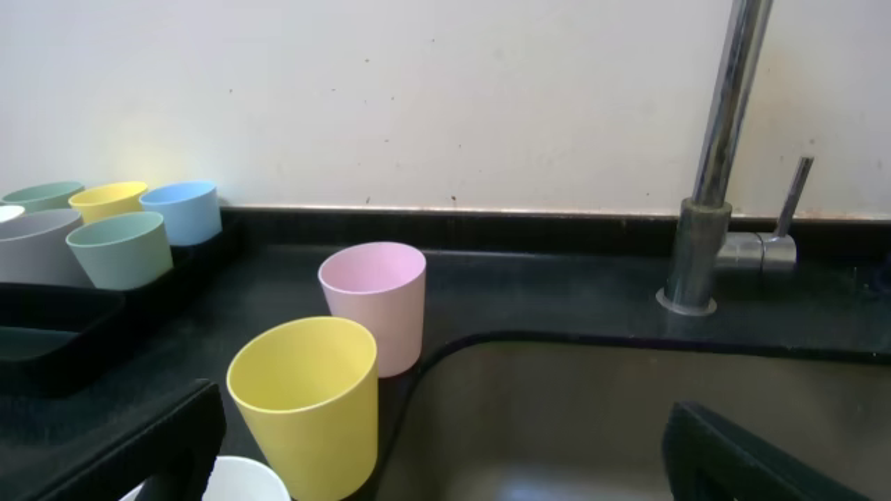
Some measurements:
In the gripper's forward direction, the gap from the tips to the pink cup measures 186 mm.
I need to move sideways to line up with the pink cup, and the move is 49 mm to the left.
